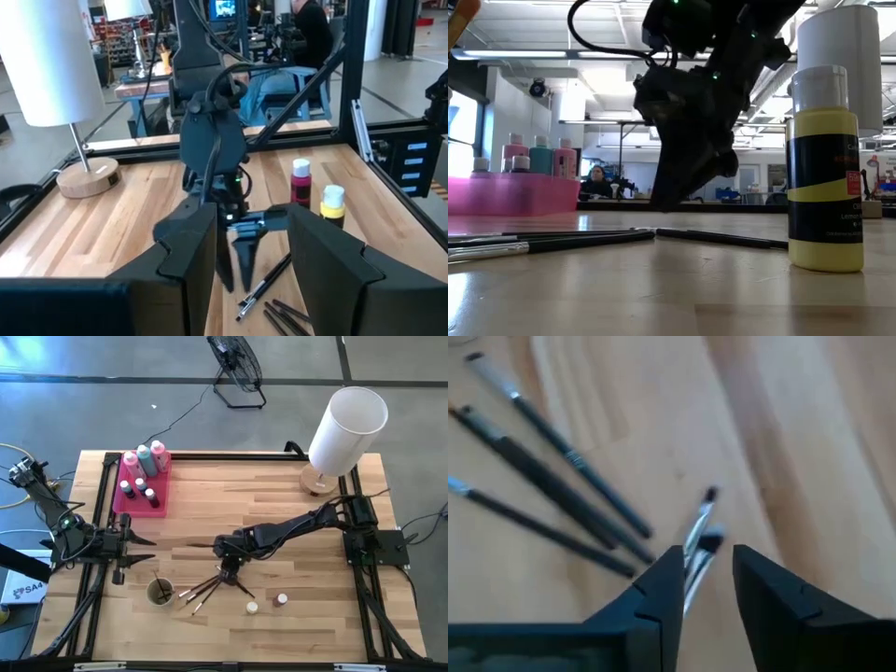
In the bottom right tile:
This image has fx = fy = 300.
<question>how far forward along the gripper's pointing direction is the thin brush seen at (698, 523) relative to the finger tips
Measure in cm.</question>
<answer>2.4</answer>
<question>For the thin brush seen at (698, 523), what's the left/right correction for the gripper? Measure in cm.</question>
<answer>left 0.5</answer>
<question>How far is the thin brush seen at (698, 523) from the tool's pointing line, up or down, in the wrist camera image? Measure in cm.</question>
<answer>up 0.2</answer>
